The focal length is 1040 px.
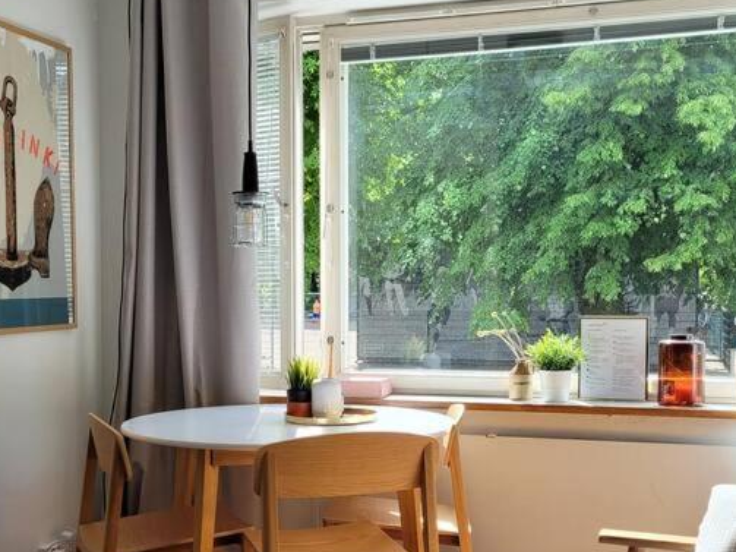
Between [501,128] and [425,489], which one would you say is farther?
[501,128]

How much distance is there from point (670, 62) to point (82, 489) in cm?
248

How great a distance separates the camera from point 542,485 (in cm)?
350

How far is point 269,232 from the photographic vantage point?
396 cm

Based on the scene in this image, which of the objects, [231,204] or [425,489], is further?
[231,204]

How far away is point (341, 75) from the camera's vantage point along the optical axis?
3990 millimetres

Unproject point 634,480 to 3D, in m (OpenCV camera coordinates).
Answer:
(0.88, 0.67, 3.40)

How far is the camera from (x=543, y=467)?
3498 millimetres

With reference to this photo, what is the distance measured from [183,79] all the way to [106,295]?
2.82 ft

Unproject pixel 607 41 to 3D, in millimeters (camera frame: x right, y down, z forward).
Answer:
(843, -820, 3726)

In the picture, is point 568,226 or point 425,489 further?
point 568,226

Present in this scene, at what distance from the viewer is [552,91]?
3.79 m

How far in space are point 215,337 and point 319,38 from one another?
1.21 metres

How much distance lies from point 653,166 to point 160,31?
1789mm

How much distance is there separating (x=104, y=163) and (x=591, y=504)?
7.10ft

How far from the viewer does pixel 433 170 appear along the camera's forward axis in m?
3.93

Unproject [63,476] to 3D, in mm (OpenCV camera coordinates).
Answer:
(-1099, 724, 3736)

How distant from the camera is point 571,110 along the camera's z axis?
3773 mm

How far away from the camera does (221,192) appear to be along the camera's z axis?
3.66m

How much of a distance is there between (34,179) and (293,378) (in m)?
1.14

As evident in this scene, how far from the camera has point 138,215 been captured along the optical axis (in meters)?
3.69
